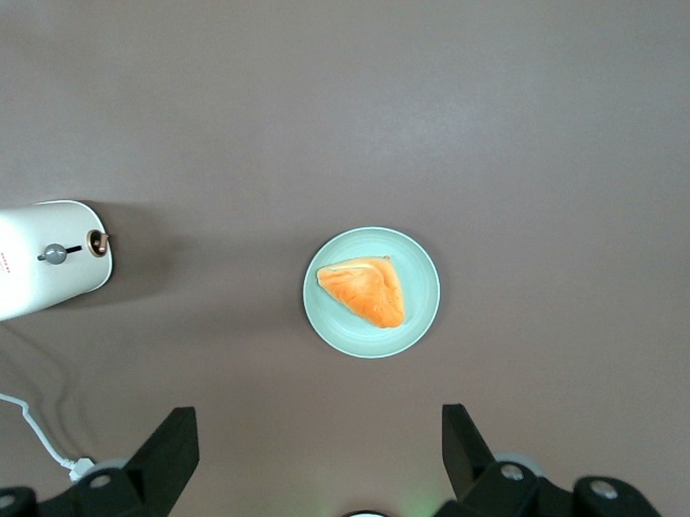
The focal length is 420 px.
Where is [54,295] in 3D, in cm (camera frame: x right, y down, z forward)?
(-36.2, 4.5, 50.4)

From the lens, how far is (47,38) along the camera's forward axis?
22.20 inches

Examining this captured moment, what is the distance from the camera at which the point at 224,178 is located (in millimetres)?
598

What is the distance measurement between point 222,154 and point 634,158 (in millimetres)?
590

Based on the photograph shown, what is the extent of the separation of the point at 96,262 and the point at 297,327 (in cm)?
29.6

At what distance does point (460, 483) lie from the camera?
11.7 cm

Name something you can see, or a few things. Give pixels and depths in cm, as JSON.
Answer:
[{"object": "plate", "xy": [425, 268], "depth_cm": 60.9}, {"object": "pastry", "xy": [366, 289], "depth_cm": 58.2}, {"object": "grey button", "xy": [53, 252], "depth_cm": 47.5}]

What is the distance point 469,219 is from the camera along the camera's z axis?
60.7 centimetres

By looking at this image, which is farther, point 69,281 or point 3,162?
point 3,162

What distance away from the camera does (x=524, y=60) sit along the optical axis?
56.6 centimetres

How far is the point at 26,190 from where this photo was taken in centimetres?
60.2

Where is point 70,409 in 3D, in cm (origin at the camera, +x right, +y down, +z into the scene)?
(-45.4, 24.5, 66.8)

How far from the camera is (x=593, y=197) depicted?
0.600 m

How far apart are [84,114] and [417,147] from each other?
0.474 metres

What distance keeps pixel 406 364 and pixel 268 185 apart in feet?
1.129

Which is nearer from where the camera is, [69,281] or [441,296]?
[69,281]

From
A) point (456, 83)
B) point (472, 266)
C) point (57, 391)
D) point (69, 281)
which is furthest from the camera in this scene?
point (57, 391)

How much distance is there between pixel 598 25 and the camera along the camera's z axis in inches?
21.95
